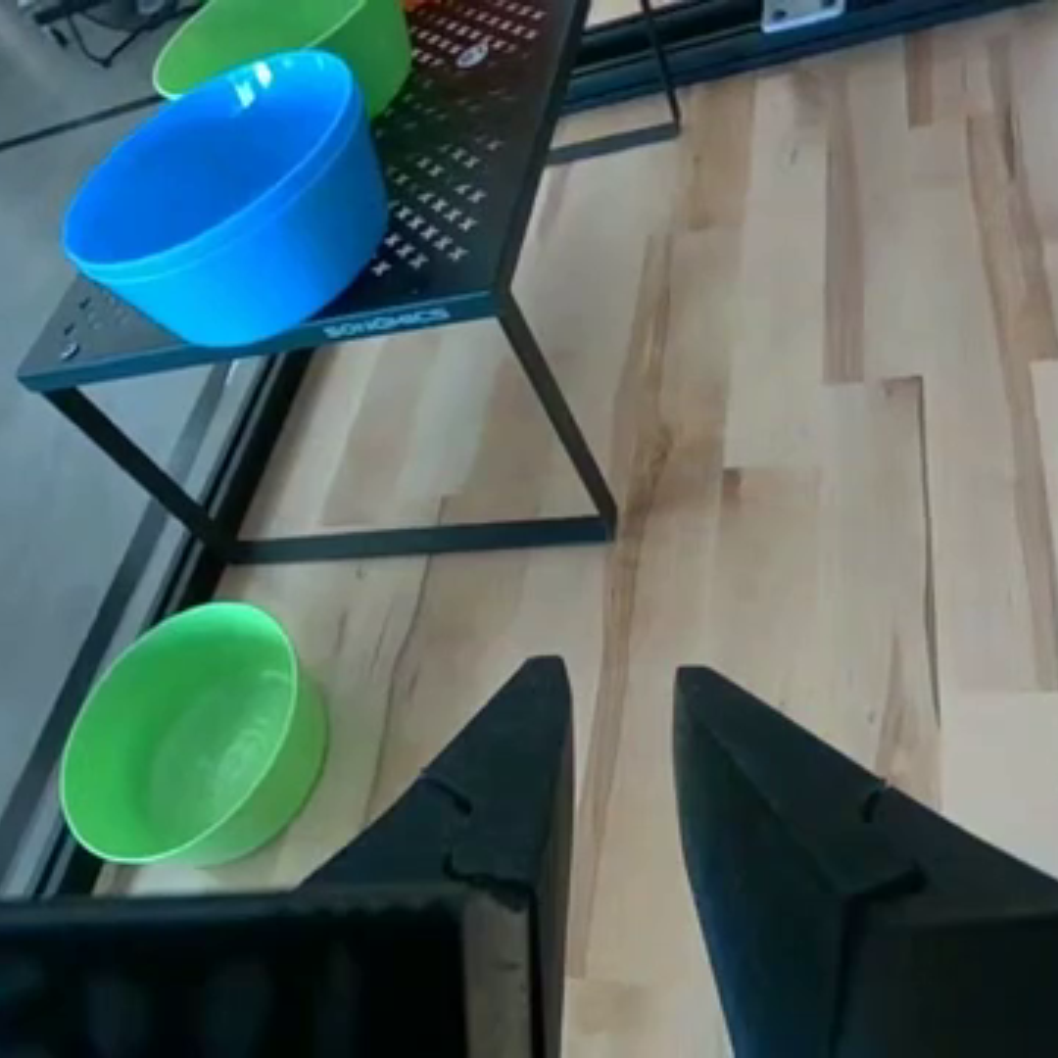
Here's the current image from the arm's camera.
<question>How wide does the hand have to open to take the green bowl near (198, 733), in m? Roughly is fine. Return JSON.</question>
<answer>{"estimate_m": 0.12}</answer>
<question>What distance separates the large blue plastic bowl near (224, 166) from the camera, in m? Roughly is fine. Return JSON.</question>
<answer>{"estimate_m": 0.38}</answer>
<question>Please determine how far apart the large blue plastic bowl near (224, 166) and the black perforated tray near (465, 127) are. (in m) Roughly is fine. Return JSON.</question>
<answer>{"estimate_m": 0.10}</answer>
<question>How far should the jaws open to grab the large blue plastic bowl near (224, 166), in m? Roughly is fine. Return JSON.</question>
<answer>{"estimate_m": 0.10}</answer>
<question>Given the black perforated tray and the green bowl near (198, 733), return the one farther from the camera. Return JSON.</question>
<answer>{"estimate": "green bowl"}</answer>
